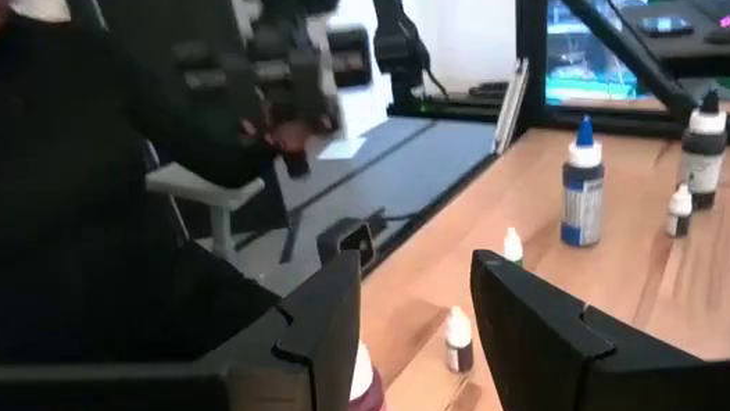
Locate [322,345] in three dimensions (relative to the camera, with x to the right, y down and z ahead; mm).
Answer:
(-6, 20, 67)

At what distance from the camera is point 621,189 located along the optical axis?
1.633ft

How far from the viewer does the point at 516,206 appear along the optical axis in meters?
0.504

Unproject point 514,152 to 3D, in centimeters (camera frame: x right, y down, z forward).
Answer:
(21.3, -7.7, 63.8)

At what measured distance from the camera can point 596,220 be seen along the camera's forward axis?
1.334 ft

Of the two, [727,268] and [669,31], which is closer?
[727,268]

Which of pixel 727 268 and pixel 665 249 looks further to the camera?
pixel 665 249

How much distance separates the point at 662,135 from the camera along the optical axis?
59.3cm

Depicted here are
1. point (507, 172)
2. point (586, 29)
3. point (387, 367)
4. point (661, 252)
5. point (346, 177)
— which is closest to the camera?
point (387, 367)

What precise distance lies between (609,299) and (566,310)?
0.332 metres

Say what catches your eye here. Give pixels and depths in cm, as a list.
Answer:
- table (405, 304): 39.0 cm
- small white bottle (460, 339): 30.5 cm

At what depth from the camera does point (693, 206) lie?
0.439 meters

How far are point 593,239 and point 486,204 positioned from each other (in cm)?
13.0

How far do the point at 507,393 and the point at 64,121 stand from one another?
1.644 feet

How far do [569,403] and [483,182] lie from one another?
523 millimetres

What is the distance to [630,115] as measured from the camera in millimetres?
637

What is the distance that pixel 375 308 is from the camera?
391 millimetres

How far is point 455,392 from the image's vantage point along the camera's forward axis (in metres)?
0.305
